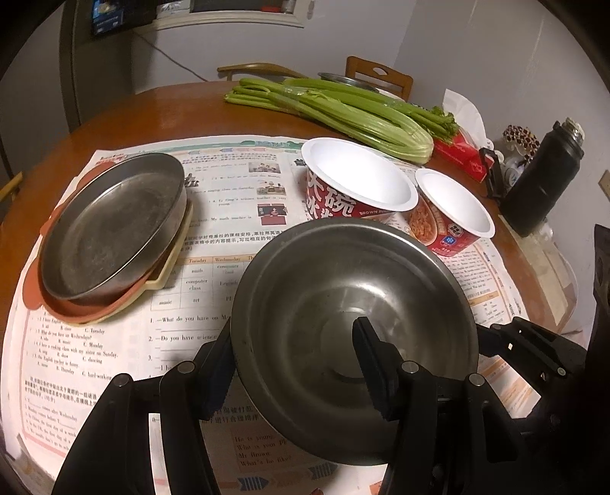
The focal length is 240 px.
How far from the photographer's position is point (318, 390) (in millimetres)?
118

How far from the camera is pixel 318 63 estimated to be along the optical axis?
982 millimetres

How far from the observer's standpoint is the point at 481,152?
0.328m

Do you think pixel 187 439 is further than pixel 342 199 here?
No

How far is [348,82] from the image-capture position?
50.3cm

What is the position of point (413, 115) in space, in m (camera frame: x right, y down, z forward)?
(0.214, -0.276, 0.347)

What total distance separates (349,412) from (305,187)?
0.202 meters

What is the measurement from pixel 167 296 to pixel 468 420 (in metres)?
0.171

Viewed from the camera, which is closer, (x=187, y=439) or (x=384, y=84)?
(x=187, y=439)

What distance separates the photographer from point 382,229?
149 mm

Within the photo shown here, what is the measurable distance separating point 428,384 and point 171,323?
0.464 feet

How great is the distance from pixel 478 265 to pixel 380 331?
0.587 feet

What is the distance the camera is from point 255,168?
0.238m

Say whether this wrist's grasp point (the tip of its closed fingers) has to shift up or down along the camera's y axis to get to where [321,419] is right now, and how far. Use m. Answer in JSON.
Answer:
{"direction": "down", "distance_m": 0.045}

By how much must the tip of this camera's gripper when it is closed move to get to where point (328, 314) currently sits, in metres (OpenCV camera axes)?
(0.018, 0.001, 0.021)

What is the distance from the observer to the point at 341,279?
15.6cm

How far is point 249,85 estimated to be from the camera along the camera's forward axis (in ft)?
1.171

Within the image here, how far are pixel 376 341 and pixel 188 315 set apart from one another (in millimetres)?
112

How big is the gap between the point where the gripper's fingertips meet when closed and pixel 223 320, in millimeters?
48

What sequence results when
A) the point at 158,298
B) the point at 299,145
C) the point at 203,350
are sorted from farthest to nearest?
the point at 299,145
the point at 158,298
the point at 203,350

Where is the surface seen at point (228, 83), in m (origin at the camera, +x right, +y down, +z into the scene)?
(-0.196, -0.481, 0.485)

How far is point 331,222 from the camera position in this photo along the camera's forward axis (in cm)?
14.5

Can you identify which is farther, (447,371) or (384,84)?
(384,84)

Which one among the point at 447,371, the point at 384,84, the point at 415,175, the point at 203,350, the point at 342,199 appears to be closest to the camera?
the point at 203,350

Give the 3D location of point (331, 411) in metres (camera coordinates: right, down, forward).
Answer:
(0.017, 0.081, 0.107)

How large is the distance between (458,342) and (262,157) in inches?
10.41

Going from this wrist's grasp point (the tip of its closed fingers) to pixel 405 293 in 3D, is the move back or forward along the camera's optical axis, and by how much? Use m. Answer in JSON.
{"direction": "forward", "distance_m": 0.023}
